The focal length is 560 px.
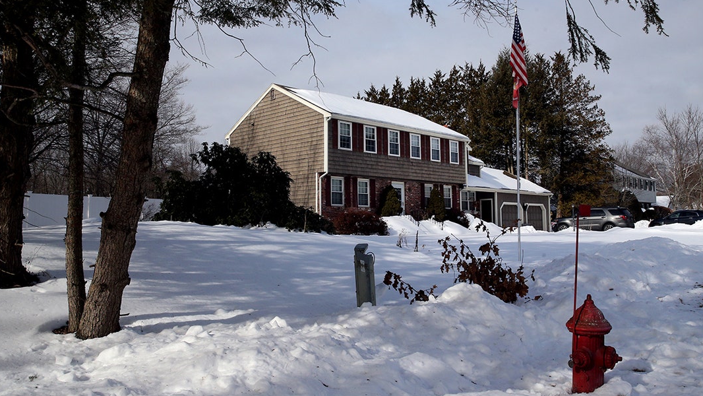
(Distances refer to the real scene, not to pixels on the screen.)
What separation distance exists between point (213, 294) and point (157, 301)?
86 cm

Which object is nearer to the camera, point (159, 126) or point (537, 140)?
point (159, 126)

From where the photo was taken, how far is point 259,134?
97.2ft

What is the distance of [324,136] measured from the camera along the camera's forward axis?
25.7 meters

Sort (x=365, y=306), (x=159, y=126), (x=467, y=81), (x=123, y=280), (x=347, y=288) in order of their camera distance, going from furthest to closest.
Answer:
(x=467, y=81)
(x=159, y=126)
(x=347, y=288)
(x=365, y=306)
(x=123, y=280)

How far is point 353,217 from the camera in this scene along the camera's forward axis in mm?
22346

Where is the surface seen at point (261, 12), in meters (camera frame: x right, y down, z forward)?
(-1.20, -2.46, 7.40)

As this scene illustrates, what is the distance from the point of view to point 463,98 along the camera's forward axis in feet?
174

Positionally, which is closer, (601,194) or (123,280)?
(123,280)

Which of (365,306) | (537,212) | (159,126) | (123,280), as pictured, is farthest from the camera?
(537,212)

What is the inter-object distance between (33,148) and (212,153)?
5.65m

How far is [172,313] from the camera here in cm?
654

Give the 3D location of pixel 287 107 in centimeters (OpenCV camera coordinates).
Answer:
(-321, -449, 2779)

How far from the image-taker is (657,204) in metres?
78.8

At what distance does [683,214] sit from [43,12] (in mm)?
35603

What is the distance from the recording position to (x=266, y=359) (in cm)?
446

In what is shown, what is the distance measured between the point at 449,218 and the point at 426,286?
21.1 metres

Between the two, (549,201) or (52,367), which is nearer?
(52,367)

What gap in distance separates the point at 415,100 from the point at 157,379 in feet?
169

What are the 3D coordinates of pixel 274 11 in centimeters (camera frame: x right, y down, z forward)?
(-101, -246, 734)

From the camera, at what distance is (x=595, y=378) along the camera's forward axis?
431cm

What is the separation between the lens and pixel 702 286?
8.72 m

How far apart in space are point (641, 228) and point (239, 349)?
31514 millimetres
